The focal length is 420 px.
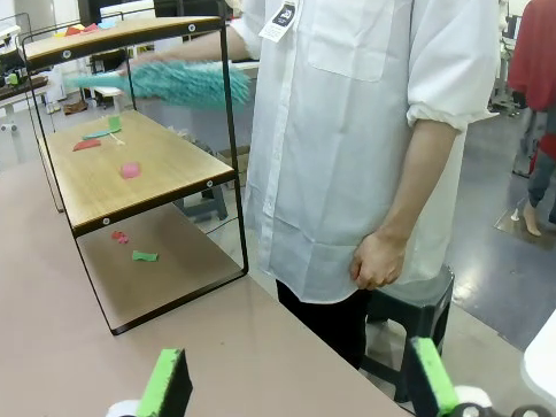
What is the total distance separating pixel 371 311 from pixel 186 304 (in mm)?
859

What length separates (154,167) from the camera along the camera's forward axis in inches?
20.69

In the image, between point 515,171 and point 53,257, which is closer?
point 53,257

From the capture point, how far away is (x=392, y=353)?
4.351 ft

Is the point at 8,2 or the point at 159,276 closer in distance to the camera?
the point at 159,276

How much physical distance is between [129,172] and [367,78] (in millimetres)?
335

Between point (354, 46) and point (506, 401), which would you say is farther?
point (506, 401)

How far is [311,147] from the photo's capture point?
2.006 feet

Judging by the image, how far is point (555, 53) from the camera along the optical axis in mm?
1587

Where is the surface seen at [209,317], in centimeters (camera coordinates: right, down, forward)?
(-8.8, 13.9, 51.1)

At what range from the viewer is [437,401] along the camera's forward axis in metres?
0.10

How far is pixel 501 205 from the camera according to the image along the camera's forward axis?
2288 millimetres

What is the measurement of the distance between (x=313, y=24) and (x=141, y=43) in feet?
0.89

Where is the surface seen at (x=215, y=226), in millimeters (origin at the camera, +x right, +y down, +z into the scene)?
(-362, 105, 2376)

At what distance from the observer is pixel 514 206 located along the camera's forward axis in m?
2.26

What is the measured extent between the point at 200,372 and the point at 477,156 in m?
3.04

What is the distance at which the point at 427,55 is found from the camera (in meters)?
0.47

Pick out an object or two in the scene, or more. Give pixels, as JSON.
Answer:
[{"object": "duster", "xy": [188, 82]}]
